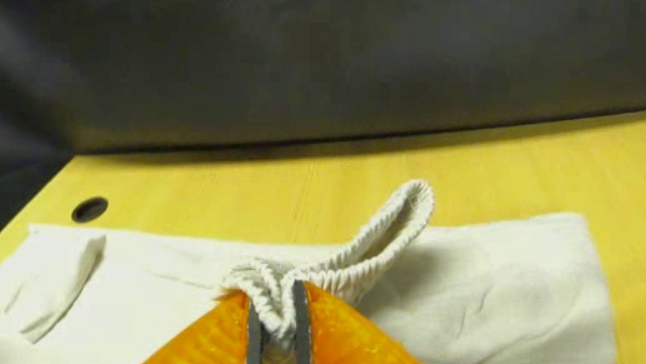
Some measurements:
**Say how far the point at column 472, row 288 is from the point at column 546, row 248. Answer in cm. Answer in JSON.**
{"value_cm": 6.3}

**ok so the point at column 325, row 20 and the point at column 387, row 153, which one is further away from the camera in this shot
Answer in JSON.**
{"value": "point at column 387, row 153"}

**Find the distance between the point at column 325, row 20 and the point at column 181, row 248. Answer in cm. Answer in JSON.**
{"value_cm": 29.7}

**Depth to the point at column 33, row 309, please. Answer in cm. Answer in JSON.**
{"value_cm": 31.0}

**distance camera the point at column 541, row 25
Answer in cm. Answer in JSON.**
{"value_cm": 34.5}

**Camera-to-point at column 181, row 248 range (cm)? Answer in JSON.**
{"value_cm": 38.6}

